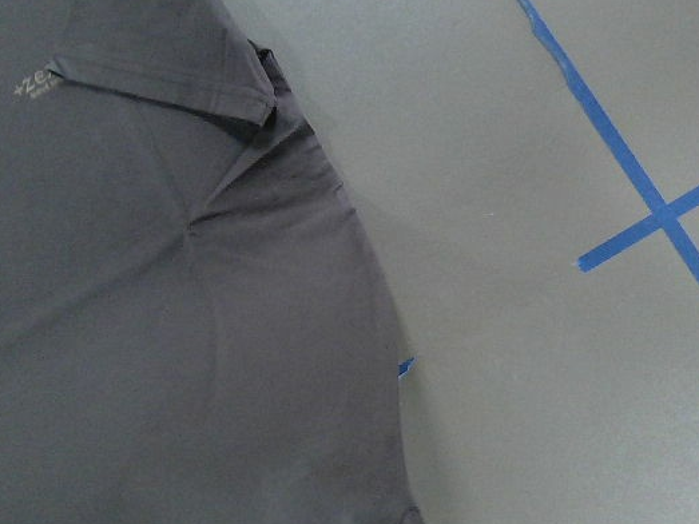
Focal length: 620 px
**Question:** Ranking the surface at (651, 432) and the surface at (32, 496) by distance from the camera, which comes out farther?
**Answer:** surface at (32, 496)

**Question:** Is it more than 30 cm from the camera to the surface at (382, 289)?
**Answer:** yep

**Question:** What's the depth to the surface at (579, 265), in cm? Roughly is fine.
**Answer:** 37

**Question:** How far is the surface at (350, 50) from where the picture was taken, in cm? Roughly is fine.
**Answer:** 41

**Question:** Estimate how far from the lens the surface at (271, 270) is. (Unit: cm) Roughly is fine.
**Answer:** 41

